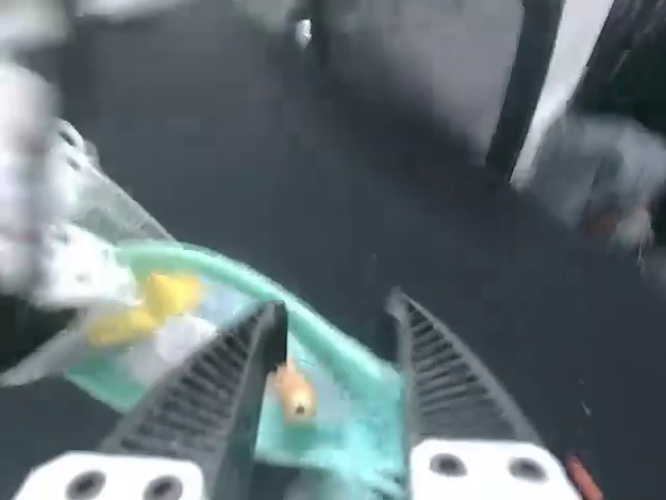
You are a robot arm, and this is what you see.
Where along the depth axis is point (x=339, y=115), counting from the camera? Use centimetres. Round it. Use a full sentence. The camera sees point (x=339, y=115) at a depth of 51 cm.
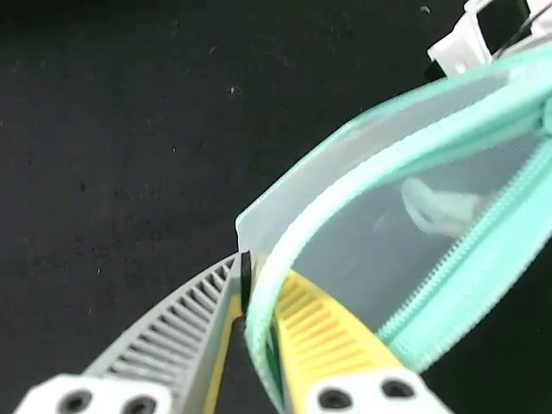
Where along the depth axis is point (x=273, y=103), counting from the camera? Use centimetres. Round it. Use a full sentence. The camera sees point (x=273, y=103) at a depth of 28 cm.
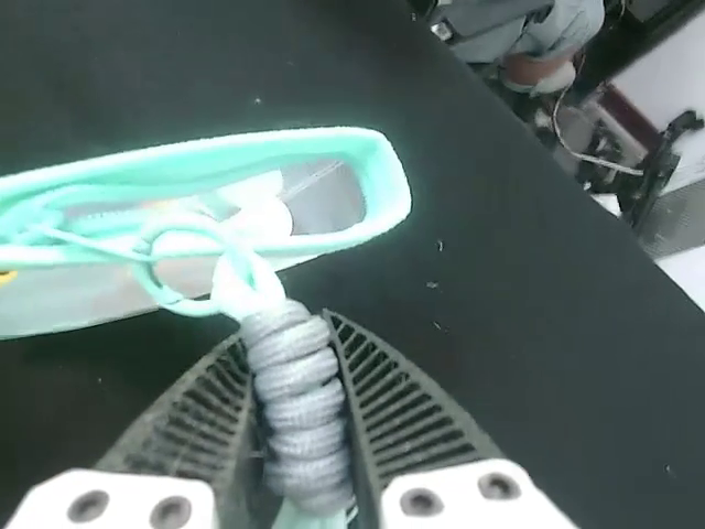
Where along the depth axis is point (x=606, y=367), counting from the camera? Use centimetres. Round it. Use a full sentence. The camera sees point (x=606, y=367) at a depth of 41 cm.
